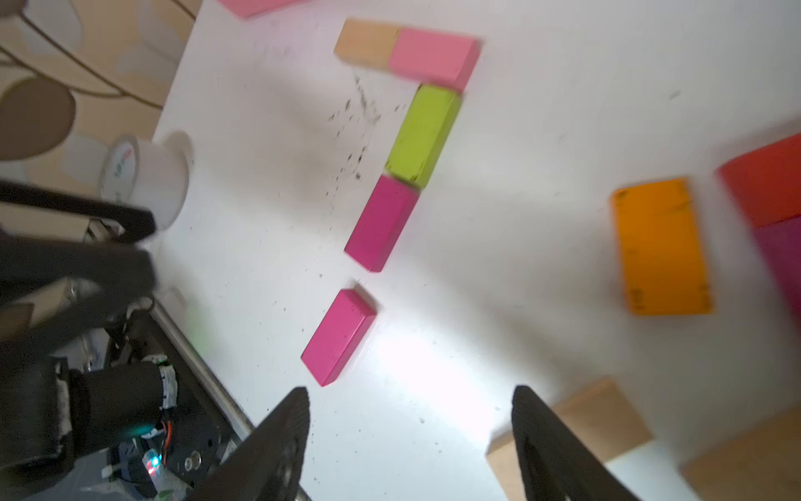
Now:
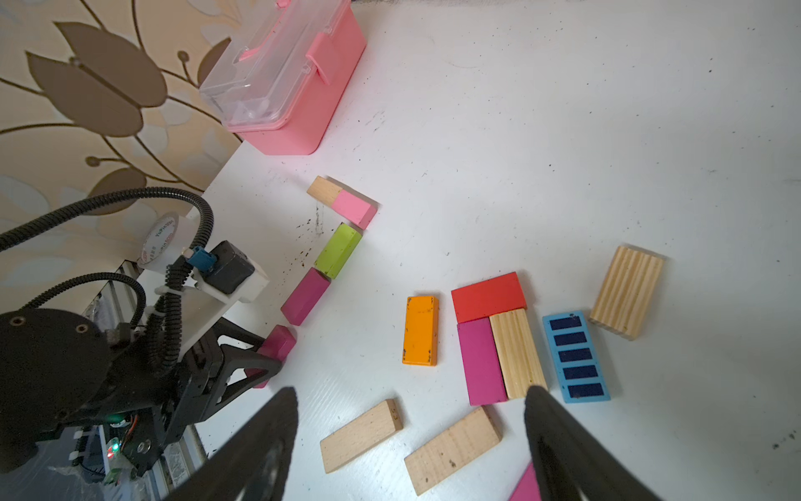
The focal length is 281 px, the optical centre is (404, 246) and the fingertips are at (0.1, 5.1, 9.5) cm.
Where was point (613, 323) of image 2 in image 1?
out of view
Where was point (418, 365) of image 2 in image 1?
[679, 316]
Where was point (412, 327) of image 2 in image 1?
[643, 245]
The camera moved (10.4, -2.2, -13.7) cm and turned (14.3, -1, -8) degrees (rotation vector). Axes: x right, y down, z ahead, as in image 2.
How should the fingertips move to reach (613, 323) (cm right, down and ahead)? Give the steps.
Match in image 1: out of view, so can't triangulate
Depth ~ 20.6 cm
Right of the camera ~ 15.4 cm
Down from the camera ~ 5.2 cm
From the fingertips = (right, down, depth) - fingertips = (15.4, 5.2, 20.6) - (0.1, 5.1, 9.5) = (15.3, 0.1, 11.1) cm
Is that point where the fingertips would close? no
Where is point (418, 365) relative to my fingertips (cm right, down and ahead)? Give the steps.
Match in image 1: (679, 316)
Lens distortion: small
Without the rotation = (679, 316) rotated by (-14.3, 1, 8) degrees = (704, 445)
Parallax in x = 704 - 418 = 286 px
Pixels from centre = 704 - 404 = 300 px
Depth = (focal length * move right - pixels from centre * move ahead) / parallax = (281 * 10.4 - 300 * (-13.7)) / 286 = (2922.4 - (-4110)) / 286 = 7032.4 / 286 = 24.6 cm
Right of the camera ~ 1.3 cm
Down from the camera ~ 9.7 cm
From the fingertips = (right, down, depth) - fingertips = (1.3, 9.7, 24.6) - (0.1, 5.1, 9.5) = (1.2, 4.6, 15.1) cm
Is that point where the fingertips would close? no
